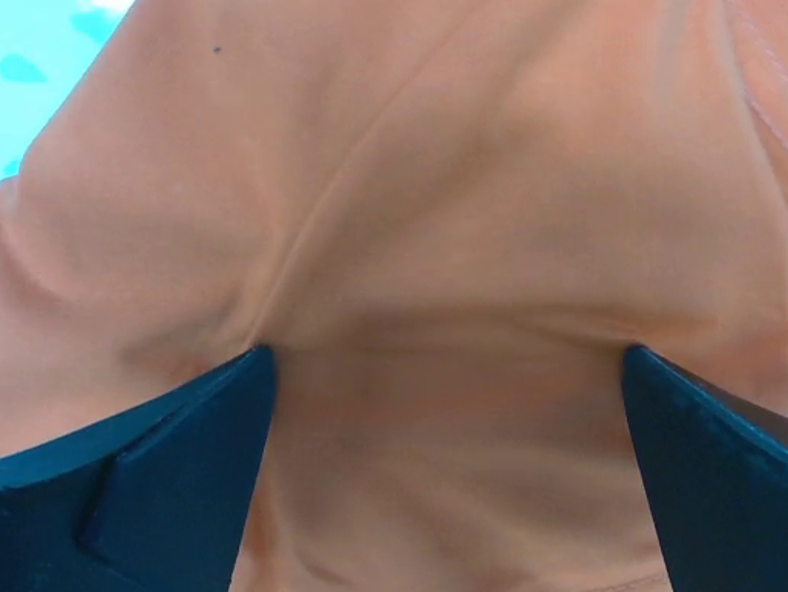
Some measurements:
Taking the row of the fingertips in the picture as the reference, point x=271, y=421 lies below it.
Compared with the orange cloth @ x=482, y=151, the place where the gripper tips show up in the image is lower.
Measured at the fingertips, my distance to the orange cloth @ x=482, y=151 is 5 cm.
